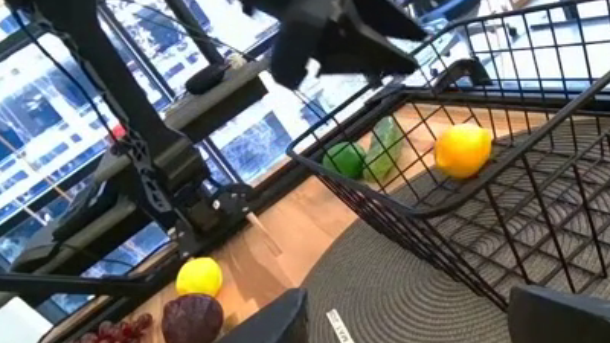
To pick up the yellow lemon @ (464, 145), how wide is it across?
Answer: Somewhere near 2.1in.
